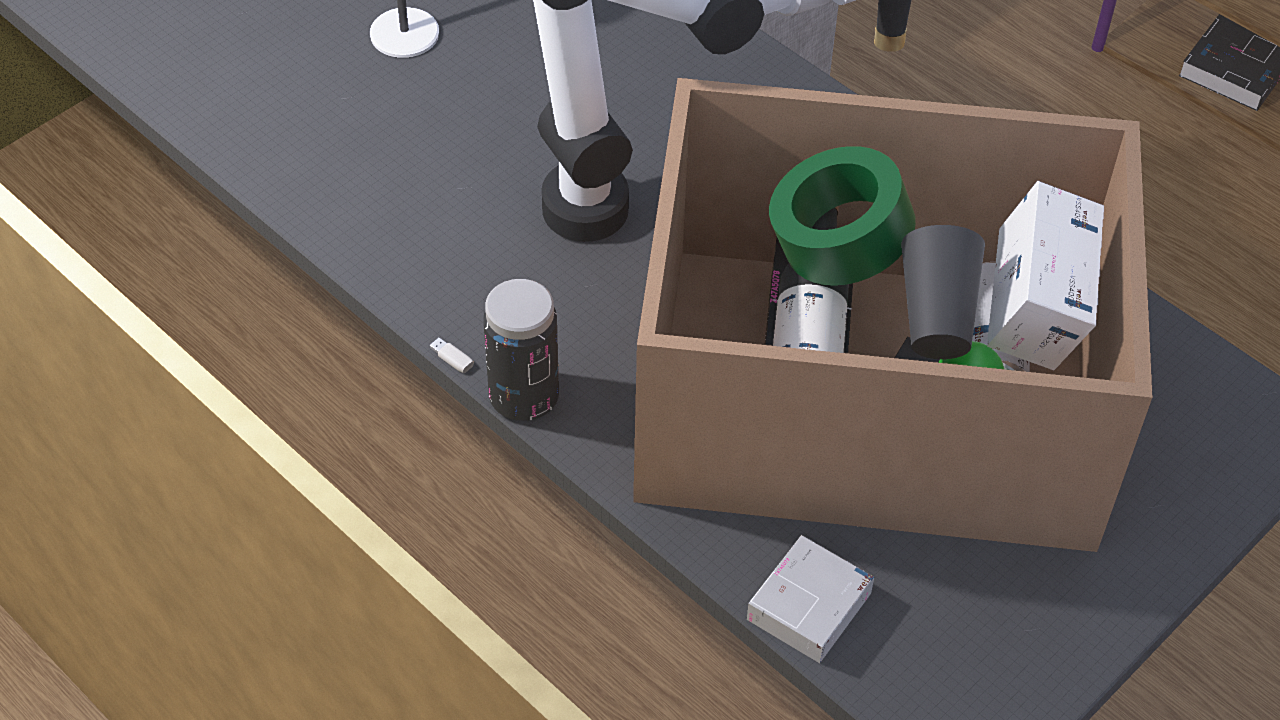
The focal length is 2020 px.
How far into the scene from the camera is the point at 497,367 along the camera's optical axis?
175.2 cm

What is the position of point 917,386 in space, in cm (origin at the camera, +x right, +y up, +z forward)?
(21.7, -2.1, 158.3)

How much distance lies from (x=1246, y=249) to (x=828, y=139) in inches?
57.71

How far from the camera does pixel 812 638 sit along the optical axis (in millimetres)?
1644

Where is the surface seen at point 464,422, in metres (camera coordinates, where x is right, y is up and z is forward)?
(-0.245, -0.087, 2.827)

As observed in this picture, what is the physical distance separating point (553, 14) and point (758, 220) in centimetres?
29.5

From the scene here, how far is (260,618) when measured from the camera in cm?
169.8

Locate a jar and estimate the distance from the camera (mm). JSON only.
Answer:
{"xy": [521, 349], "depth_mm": 1721}

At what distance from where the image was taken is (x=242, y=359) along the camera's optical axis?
2889mm

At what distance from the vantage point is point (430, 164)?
2000mm

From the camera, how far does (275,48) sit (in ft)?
6.88

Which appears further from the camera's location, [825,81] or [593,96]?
[825,81]

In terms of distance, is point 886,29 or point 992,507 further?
point 886,29

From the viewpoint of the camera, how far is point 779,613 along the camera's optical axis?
5.439 feet

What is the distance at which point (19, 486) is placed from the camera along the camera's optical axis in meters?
2.11

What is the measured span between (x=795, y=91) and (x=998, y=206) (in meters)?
0.22

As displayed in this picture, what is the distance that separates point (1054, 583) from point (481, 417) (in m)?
0.53

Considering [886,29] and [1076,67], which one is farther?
[1076,67]
